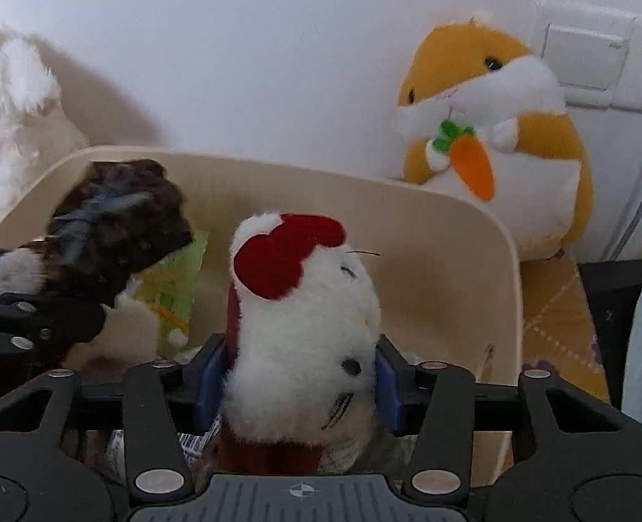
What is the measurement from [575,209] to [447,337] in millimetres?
117

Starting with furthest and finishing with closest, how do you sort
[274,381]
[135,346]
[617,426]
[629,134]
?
[629,134], [135,346], [274,381], [617,426]

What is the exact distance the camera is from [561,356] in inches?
11.51

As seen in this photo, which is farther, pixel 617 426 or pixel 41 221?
pixel 41 221

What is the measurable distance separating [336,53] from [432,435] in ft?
0.98

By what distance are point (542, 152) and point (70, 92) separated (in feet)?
1.22

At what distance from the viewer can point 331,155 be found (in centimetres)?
37.5

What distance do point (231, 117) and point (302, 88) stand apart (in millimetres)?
65

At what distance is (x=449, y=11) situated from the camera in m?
0.27

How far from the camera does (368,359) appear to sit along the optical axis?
117 millimetres

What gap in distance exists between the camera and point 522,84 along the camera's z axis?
9.90 inches

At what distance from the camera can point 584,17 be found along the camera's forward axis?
9.89 inches

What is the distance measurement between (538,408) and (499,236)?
0.531 feet

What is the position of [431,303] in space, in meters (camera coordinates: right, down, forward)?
(0.067, 0.026, 0.277)

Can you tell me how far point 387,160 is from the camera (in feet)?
1.21

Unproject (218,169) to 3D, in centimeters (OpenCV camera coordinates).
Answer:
(-6.1, -5.4, 26.7)

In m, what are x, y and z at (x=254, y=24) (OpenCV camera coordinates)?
(-0.048, -0.170, 0.302)

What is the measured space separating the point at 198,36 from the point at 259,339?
284mm

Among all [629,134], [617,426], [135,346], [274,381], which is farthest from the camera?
[629,134]

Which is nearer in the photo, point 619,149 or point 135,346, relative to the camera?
point 135,346

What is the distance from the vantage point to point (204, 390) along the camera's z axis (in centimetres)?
9.5

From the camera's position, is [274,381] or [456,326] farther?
[456,326]

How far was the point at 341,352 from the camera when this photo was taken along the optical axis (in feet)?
0.38
